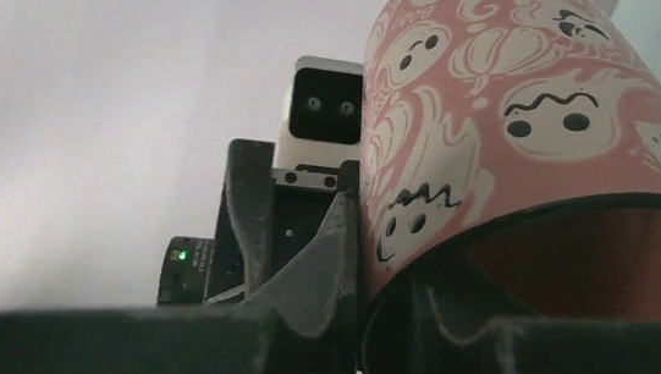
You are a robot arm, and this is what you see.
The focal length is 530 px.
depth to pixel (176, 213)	28.9 inches
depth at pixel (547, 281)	5.8 inches
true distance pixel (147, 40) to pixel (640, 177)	24.9 inches
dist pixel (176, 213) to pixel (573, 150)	27.2 inches
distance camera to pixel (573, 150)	3.6 inches
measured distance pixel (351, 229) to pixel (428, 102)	1.3 inches
